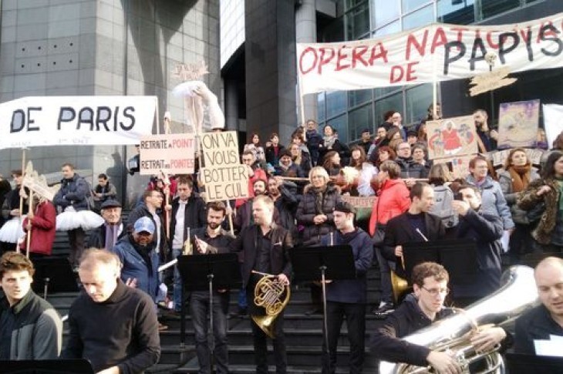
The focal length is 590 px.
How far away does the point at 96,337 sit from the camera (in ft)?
14.0

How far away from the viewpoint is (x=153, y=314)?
437 centimetres

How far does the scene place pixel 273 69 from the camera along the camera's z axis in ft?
86.4

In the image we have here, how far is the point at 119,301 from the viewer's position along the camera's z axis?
4309 millimetres

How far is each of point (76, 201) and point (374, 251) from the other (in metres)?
6.30

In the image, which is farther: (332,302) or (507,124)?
(507,124)

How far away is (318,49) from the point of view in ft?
43.7

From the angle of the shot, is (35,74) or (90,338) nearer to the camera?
(90,338)

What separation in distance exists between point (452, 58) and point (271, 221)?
6.58 m

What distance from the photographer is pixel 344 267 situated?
6781 millimetres

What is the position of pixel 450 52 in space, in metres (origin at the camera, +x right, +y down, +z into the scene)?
(3.52, -2.82, 12.34)

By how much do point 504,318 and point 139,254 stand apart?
503 cm

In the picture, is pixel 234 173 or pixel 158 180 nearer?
pixel 234 173

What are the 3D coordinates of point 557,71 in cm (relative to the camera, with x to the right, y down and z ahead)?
(786, -330, 1686)

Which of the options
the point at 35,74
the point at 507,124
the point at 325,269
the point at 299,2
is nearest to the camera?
the point at 325,269

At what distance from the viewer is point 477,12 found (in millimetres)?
19922

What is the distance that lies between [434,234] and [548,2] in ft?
43.2

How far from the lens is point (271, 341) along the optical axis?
817 cm

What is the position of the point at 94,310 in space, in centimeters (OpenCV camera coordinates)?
(-136, 90, 431)

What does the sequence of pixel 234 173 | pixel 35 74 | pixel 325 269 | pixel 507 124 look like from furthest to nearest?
pixel 35 74
pixel 507 124
pixel 234 173
pixel 325 269

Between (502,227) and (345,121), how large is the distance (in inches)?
779

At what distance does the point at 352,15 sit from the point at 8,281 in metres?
24.5

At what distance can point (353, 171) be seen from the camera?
1027 cm
